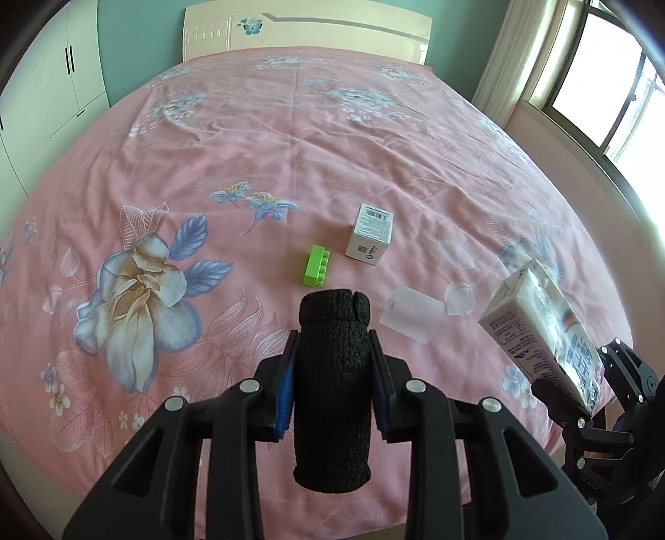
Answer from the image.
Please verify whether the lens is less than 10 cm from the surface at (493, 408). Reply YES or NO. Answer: YES
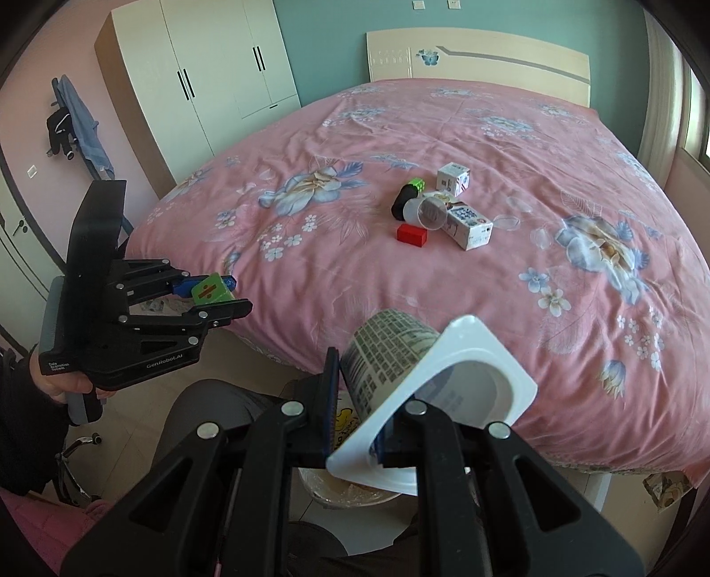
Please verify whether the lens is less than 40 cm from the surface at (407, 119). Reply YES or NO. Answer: NO
